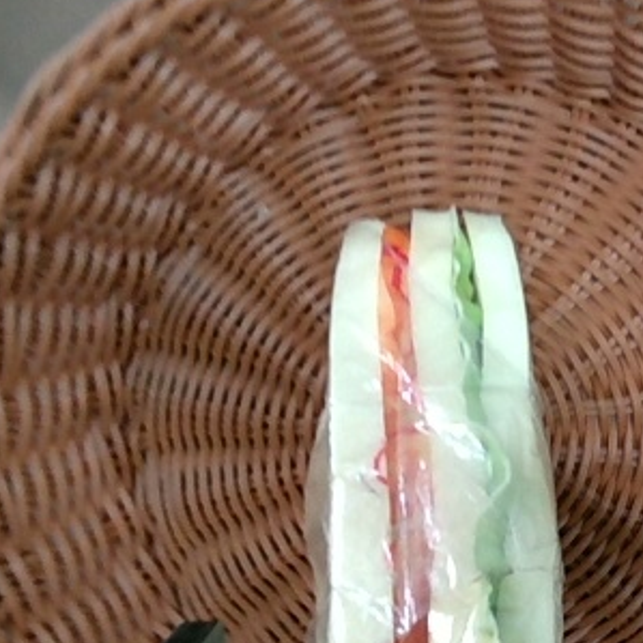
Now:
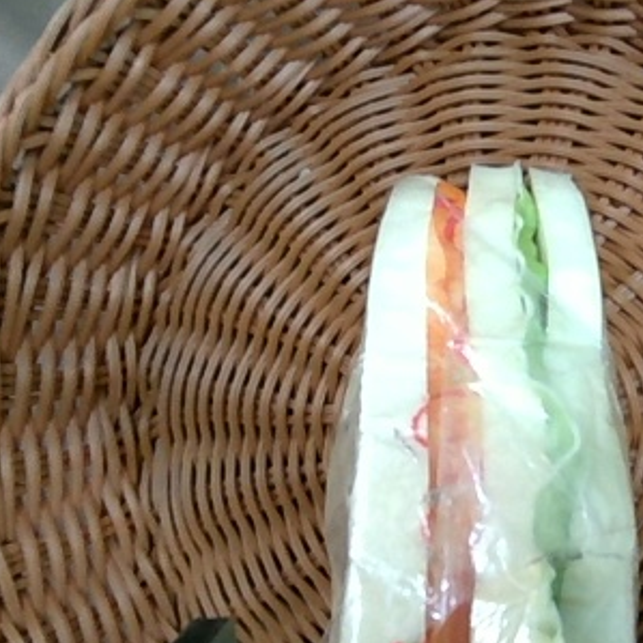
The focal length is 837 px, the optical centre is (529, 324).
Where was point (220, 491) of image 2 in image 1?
[208, 494]
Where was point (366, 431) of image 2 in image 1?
[337, 474]
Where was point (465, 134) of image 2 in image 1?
[406, 174]
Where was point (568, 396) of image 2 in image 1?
[501, 433]
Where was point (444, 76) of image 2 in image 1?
[385, 120]
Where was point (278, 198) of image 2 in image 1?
[241, 235]
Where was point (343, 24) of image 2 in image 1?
[290, 77]
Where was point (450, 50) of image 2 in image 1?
[389, 94]
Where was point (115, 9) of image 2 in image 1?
[82, 86]
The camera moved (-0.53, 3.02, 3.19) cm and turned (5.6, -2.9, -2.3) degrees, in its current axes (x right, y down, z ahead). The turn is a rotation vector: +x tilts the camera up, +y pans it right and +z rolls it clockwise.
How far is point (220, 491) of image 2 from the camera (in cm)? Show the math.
In image 1: (208, 494)
Lens distortion: small
Corrected for the turn = (208, 494) rotated by (-5.6, 2.9, 2.3) degrees = (240, 565)
Parallax in y = 565 - 491 = 74 px
Pixels from centre = 565 - 324 = 241 px
Depth = (focal length × move down - pixels from centre × move ahead) / parallax = (837 × 3.02 - 241 × 3.19) / 74 = (2527.74 - 768.79) / 74 = 1758.95 / 74 = 23.8 cm
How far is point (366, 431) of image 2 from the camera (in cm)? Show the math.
In image 1: (337, 474)
Lens distortion: small
Corrected for the turn = (337, 474) rotated by (-5.6, 2.9, 2.3) degrees = (370, 551)
Parallax in y = 551 - 431 = 120 px
Pixels from centre = 551 - 324 = 227 px
Depth = (focal length × move down - pixels from centre × move ahead) / parallax = (837 × 3.02 - 227 × 3.19) / 120 = (2527.74 - 724.13) / 120 = 1803.61 / 120 = 15.0 cm
